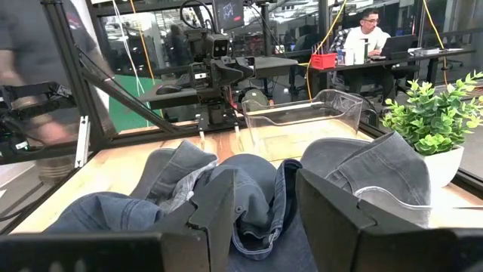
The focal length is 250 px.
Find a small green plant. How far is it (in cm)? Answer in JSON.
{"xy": [433, 121], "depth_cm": 32.8}
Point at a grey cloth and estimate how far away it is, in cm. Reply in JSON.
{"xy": [358, 163], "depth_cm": 37.1}
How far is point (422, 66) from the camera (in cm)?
272.9
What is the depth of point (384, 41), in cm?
251.8
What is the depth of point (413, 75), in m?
2.68
